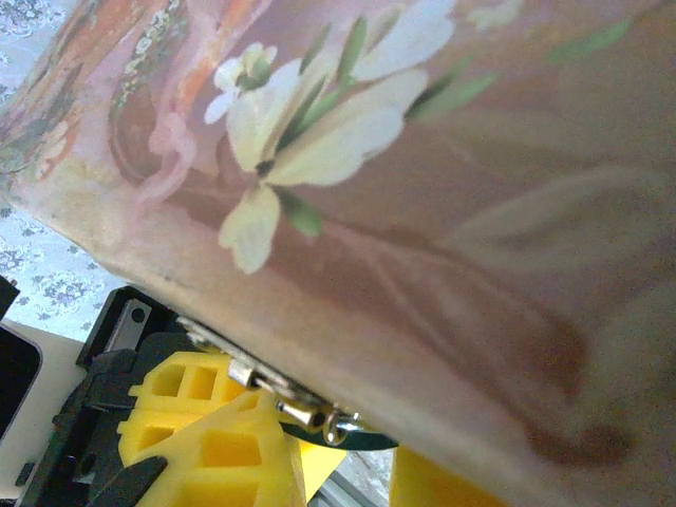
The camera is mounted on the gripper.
How far away from the viewer does pixel (147, 421) sit, in meters?
about 0.12 metres

Give me the depth of pixel (155, 479). Answer in meters.
about 0.06 metres

What distance separates pixel (33, 359) from the camera, in meters?
about 0.12 metres

